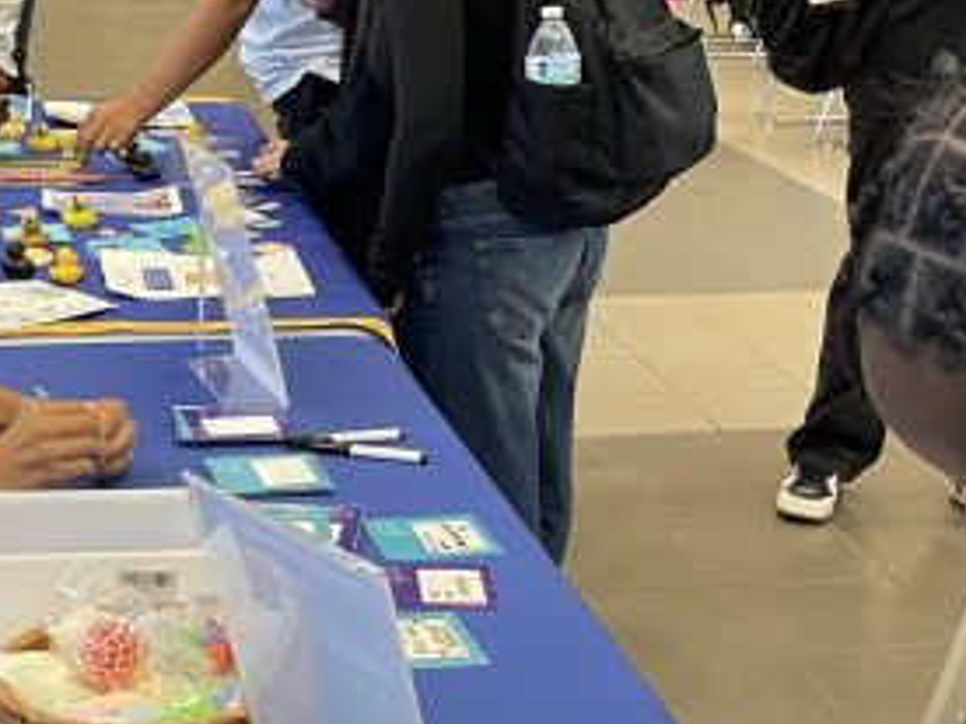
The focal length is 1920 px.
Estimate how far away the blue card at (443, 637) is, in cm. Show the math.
Edges: (406, 656), (486, 654)
Actual size ≈ 6.9 cm
Size in the image = √((486 - 406)² + (656 - 654)²) = 80 px
Depth = focal length · actual size / size in the image = 1920 · 6.9 / 80 = 165.6 cm
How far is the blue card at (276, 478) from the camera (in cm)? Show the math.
Edges: (207, 477), (327, 474)
Actual size ≈ 12.6 cm
Size in the image = √((327 - 207)² + (477 - 474)²) = 120 px
Depth = focal length · actual size / size in the image = 1920 · 12.6 / 120 = 201.6 cm
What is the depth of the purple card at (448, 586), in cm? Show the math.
Edges: (390, 588), (495, 589)
Actual size ≈ 9.6 cm
Size in the image = √((495 - 390)² + (589 - 588)²) = 105 px
Depth = focal length · actual size / size in the image = 1920 · 9.6 / 105 = 175.5 cm
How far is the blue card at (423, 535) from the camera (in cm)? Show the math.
Edges: (368, 542), (494, 537)
Actual size ≈ 12.1 cm
Size in the image = √((494 - 368)² + (542 - 537)²) = 126 px
Depth = focal length · actual size / size in the image = 1920 · 12.1 / 126 = 184.4 cm
